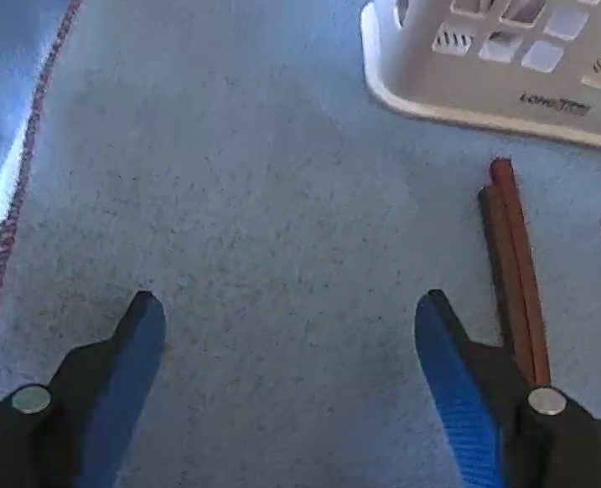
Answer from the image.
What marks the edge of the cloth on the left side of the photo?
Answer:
A line of reddish stitching runs along the edge of the cloth.
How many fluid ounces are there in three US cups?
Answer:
Three US cups equal 24 US fluid ounces.
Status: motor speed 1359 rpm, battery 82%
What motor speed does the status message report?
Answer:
The reported motor speed is 1359 rpm.
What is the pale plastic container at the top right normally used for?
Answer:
Holding or storing small items
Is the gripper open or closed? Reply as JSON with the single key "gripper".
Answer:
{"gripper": "open"}
For this image, is the blue cloth seen at (242, 152) less than 200 mm away from the camera? (yes/no)
Answer:
yes
